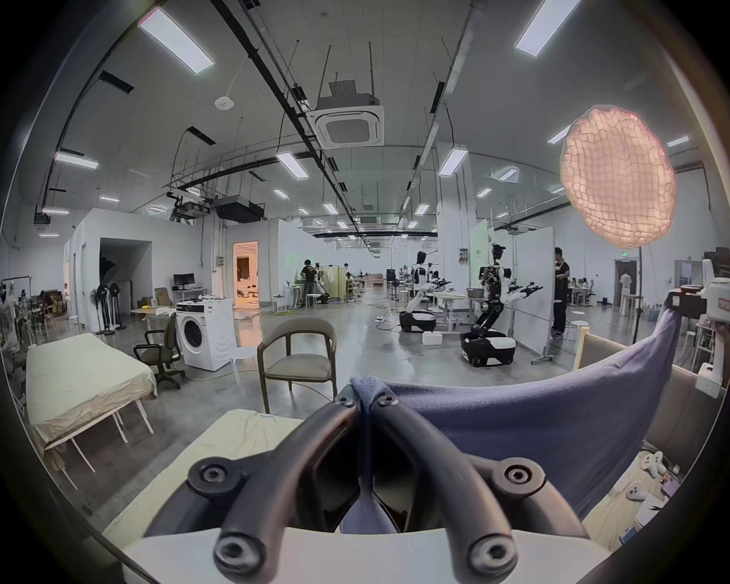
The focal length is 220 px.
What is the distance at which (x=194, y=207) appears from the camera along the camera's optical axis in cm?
513.6

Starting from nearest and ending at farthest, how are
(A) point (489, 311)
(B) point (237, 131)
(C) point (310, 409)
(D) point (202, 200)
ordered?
(C) point (310, 409) → (A) point (489, 311) → (B) point (237, 131) → (D) point (202, 200)

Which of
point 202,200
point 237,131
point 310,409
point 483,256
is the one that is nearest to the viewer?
point 310,409

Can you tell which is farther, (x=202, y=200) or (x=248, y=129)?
(x=202, y=200)

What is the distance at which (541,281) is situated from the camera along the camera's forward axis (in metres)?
2.307

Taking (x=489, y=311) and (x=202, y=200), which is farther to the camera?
(x=202, y=200)

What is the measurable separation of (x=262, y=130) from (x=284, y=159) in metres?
2.351

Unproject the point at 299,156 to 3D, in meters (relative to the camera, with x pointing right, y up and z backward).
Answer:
(-1.402, 2.858, -3.823)

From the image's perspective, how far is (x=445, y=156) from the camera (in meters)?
5.332

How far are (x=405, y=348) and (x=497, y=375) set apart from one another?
1502 mm

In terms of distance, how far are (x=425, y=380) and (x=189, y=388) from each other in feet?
8.551

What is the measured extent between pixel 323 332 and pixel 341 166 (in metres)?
6.990

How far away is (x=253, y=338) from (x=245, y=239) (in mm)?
4779

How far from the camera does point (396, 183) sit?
25.419 ft

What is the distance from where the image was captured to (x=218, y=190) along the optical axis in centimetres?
595.3

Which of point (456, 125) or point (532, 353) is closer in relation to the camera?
point (532, 353)

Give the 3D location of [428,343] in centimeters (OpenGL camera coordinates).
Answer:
(102.0, -83.8, -335.9)

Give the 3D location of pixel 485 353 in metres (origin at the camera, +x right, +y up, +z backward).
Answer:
(1.450, -0.731, -2.285)

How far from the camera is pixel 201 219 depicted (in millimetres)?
6102

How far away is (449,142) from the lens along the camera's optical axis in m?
5.152

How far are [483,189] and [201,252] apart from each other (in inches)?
427.27

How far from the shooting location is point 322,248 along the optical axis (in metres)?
8.033

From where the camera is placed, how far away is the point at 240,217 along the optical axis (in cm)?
619.0
